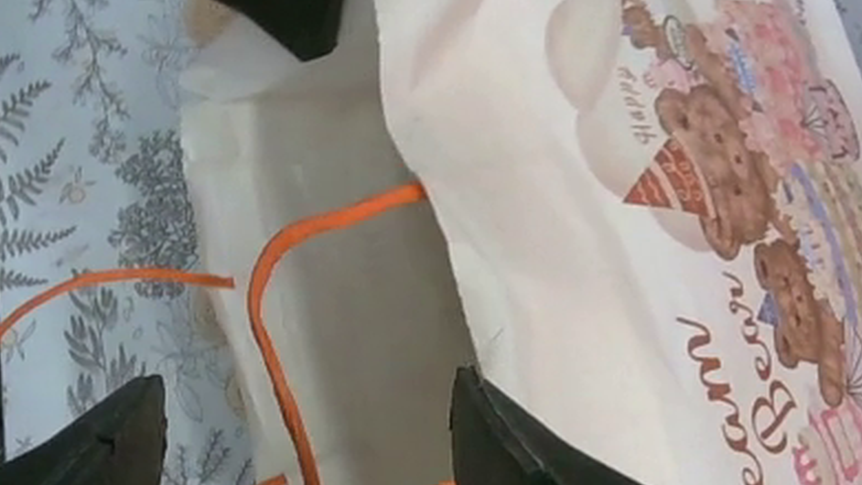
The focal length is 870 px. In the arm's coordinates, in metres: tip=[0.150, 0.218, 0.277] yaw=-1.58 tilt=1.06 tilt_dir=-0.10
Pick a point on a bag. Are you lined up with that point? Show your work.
Bag: at (664, 241)
Spot straight below the gripper: (224, 426)
Offset right in the picture ~ 0.121 m
Offset up in the picture ~ 0.052 m
Picture right, in the arm's axes = (cos(yaw), sin(yaw)) = (cos(-1.58), sin(-1.58)) = (-0.009, -1.000)
Picture up, in the arm's axes = (-sin(yaw), cos(yaw)) = (1.000, -0.009)
Move = offset right * picture right + offset up * picture up = 0.121 * (-0.009, -1.000) + 0.052 * (1.000, -0.009) = (0.051, -0.121) m
Goal = tip + move = (0.150, 0.218) + (0.051, -0.121) = (0.201, 0.097) m
Length of the move = sqrt(0.051**2 + (-0.121)**2) = 0.131 m
Lined up (within 0.02 m)? 0.131 >= 0.02, so no
